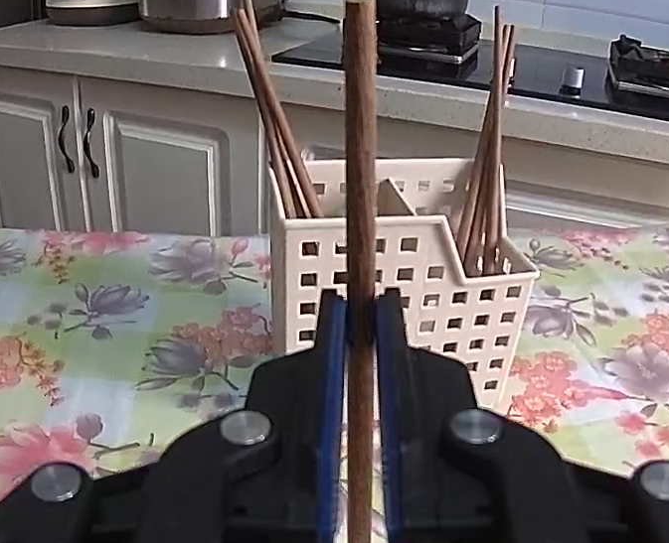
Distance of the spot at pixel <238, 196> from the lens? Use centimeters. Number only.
96.9
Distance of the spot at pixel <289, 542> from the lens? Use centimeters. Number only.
7.4
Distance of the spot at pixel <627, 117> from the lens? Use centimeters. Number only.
72.2
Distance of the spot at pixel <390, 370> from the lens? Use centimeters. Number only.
10.2
